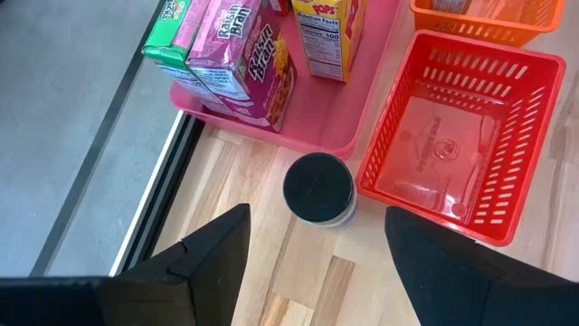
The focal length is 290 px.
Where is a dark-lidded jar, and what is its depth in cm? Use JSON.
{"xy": [317, 188], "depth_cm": 18.2}
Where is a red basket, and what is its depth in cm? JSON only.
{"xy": [507, 136], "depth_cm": 25.3}
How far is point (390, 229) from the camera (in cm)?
10.3
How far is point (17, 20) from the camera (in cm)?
179.0
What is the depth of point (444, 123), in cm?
28.1
